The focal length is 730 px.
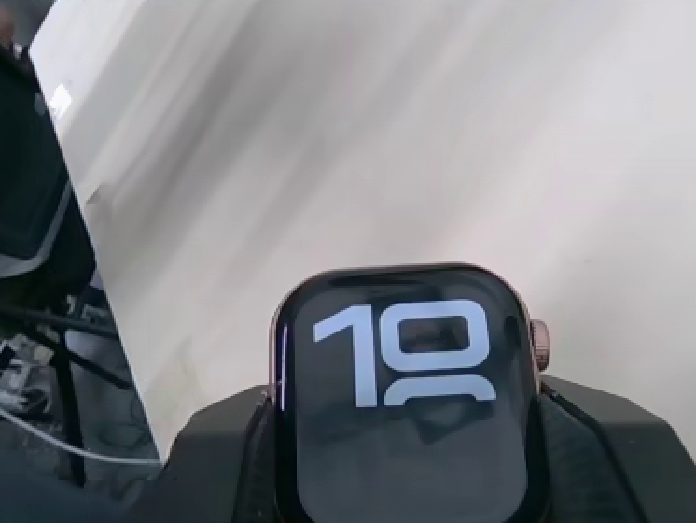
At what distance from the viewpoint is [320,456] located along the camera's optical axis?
90 mm

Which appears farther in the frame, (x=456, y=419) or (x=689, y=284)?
(x=689, y=284)

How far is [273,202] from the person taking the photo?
263 mm

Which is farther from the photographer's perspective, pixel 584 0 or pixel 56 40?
pixel 56 40

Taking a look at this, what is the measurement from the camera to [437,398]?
3.66 inches

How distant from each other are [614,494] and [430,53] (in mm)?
183

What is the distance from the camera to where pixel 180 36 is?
0.40 meters

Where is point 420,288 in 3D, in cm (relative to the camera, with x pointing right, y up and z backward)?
(1.0, -0.4, -10.2)

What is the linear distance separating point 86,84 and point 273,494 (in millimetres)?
457

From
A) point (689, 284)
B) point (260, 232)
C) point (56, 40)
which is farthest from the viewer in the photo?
point (56, 40)

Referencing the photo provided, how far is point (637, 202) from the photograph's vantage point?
0.516 feet

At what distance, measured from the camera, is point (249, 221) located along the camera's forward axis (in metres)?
0.27

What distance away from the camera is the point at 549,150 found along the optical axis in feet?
0.59

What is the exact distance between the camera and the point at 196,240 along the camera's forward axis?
0.29 meters

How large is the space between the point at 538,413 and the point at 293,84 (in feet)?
0.71

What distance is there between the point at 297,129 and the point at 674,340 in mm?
166

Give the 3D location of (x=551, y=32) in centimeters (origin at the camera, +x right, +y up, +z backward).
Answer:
(5.3, 5.9, -19.7)

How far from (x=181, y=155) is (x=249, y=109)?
1.89 inches

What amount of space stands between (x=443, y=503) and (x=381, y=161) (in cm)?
15.3

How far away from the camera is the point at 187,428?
0.08 meters

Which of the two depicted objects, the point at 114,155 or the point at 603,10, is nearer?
the point at 603,10

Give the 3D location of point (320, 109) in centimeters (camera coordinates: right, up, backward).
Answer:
(-1.0, 5.3, -26.4)

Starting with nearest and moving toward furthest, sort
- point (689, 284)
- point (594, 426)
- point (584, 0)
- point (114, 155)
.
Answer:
point (594, 426) < point (689, 284) < point (584, 0) < point (114, 155)
